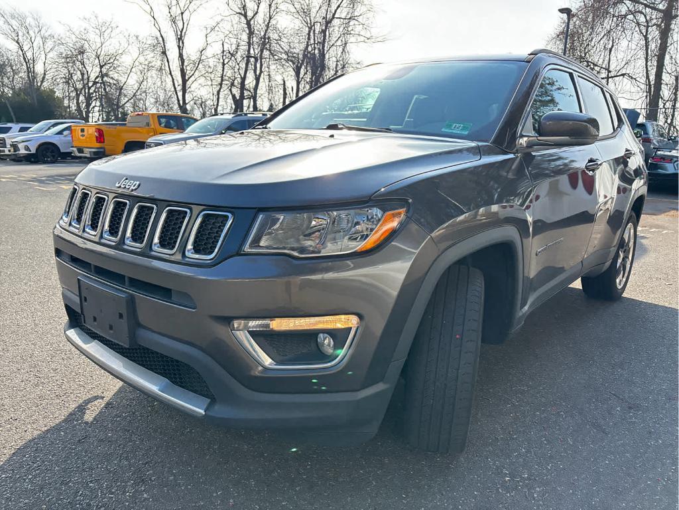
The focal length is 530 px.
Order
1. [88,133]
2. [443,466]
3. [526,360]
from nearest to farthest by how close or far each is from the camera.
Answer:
1. [443,466]
2. [526,360]
3. [88,133]

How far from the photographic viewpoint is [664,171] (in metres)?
12.4

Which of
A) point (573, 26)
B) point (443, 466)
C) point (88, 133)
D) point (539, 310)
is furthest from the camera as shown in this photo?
point (573, 26)

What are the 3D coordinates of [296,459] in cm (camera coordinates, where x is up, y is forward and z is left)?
(-80, 206, 17)

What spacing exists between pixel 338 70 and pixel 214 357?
2705 centimetres

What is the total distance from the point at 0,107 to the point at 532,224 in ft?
178

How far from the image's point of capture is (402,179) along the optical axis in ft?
5.54

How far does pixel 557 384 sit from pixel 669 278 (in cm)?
302

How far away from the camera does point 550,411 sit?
250cm

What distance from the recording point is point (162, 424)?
7.43ft

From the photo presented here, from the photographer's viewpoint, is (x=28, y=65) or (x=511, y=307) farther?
(x=28, y=65)

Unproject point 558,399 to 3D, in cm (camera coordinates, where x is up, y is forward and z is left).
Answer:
(-72, 262, -109)

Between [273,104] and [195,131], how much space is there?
2626 cm

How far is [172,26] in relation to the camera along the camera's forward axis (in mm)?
33719

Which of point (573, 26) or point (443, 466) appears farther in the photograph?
point (573, 26)

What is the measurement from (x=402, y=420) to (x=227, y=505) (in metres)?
0.69

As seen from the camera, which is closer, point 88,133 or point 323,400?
point 323,400

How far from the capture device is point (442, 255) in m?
1.74

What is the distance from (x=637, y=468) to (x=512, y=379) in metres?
0.78

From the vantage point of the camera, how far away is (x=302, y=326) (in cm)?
156

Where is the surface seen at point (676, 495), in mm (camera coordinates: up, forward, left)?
(-891, 1948, -1250)

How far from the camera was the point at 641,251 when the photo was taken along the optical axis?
629cm

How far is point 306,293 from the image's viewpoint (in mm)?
1521
